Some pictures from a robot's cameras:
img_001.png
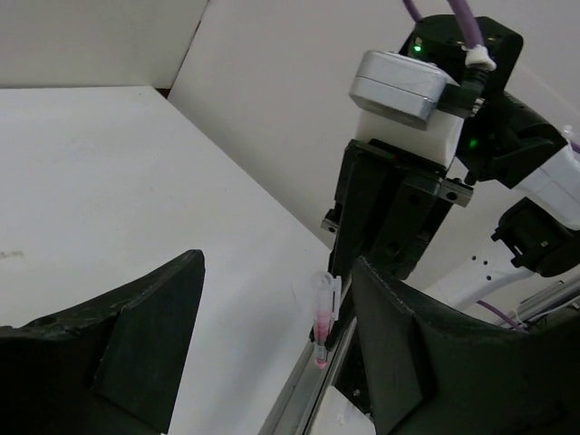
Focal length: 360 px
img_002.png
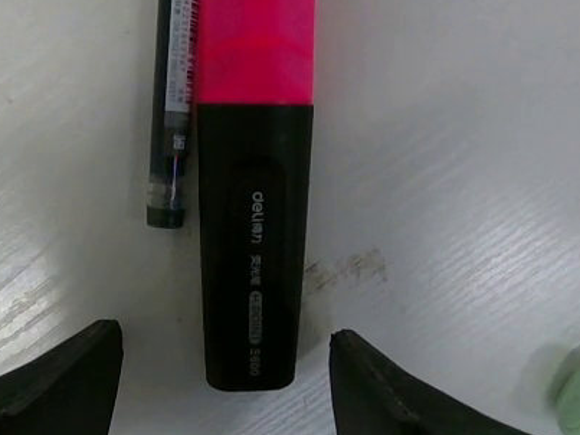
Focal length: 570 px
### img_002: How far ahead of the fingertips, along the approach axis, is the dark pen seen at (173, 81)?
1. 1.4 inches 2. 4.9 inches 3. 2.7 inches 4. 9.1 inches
1

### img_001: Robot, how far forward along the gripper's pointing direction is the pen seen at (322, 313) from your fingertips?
0.5 inches.

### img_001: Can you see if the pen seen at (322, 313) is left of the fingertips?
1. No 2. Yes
1

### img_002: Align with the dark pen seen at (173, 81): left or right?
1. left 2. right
1

